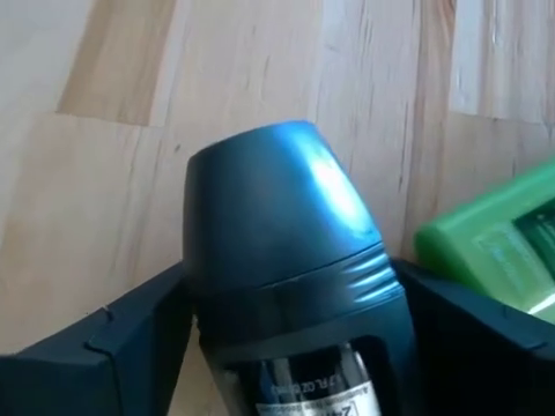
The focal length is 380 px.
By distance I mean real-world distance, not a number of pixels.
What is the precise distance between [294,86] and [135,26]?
0.055m

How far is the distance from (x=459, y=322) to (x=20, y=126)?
0.131 metres

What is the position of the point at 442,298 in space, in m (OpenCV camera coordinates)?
(0.035, 0.019, 0.080)

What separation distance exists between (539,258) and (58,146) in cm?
13.1

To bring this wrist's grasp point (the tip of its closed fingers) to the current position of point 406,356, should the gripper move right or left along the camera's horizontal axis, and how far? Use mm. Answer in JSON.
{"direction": "right", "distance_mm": 18}

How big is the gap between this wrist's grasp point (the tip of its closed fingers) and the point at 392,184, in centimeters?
3.7

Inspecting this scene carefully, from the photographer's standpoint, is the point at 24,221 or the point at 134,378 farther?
the point at 24,221

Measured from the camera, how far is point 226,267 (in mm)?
72

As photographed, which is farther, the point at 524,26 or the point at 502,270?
the point at 524,26

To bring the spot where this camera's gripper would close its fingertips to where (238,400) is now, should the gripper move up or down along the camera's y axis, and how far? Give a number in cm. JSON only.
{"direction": "down", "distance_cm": 2.0}

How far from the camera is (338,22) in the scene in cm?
11.8

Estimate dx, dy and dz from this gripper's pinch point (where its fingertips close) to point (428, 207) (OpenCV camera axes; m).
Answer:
(0.038, -0.018, 0.000)

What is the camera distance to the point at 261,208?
0.071 meters

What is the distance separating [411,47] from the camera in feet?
0.384

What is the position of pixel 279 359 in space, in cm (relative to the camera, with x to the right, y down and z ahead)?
(0.0, 2.8, 6.8)

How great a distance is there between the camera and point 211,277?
7.3 cm

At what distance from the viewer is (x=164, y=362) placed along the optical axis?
0.079 m

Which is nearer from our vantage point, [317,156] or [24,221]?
[317,156]

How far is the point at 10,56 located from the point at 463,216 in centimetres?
14.2

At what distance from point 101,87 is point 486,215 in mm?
114

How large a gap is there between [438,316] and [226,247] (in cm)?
4.8

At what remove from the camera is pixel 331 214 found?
0.236 ft

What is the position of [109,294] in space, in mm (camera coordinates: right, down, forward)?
(-48, 25, 105)

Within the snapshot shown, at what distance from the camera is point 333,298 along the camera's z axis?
0.222 ft

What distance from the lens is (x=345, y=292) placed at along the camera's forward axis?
0.068 metres
